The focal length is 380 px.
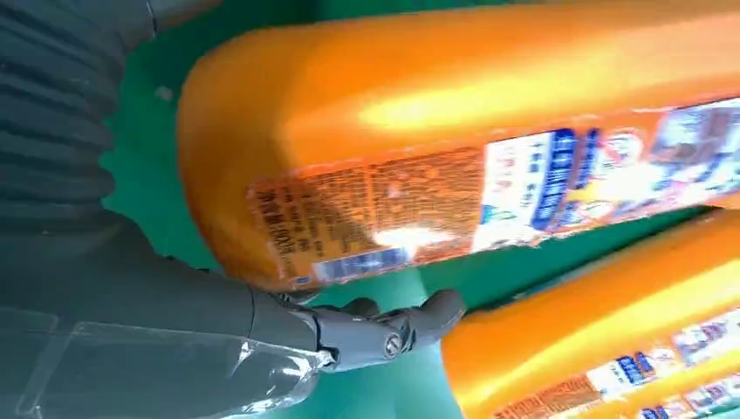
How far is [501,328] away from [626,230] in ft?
0.33

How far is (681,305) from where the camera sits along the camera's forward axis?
0.669 feet

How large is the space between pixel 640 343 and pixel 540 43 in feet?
0.66

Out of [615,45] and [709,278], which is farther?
[709,278]

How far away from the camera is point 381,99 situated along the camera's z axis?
0.09 metres

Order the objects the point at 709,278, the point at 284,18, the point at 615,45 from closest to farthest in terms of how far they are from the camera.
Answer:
the point at 615,45
the point at 284,18
the point at 709,278

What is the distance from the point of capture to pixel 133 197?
7.08 inches

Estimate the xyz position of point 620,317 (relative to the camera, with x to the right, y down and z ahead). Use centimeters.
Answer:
(14.2, 6.0, 21.2)

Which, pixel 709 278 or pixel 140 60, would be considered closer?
pixel 140 60

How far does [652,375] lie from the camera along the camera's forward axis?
0.22 metres

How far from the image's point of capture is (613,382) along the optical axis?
0.23 metres

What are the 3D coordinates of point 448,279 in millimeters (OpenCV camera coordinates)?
(52, 45, 250)

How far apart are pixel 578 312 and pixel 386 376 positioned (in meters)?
0.18

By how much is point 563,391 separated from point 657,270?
9.1cm

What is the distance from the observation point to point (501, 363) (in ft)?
0.76

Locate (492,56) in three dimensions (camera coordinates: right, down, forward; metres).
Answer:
(0.029, -0.037, 0.089)

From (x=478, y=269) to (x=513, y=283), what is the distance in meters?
0.03

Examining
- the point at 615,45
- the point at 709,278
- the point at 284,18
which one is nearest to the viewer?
the point at 615,45

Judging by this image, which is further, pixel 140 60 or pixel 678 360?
pixel 678 360

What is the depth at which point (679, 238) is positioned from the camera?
21.7cm

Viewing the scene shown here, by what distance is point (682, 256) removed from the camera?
209 mm

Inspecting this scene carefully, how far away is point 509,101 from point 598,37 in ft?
0.09

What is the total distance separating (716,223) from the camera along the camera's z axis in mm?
212
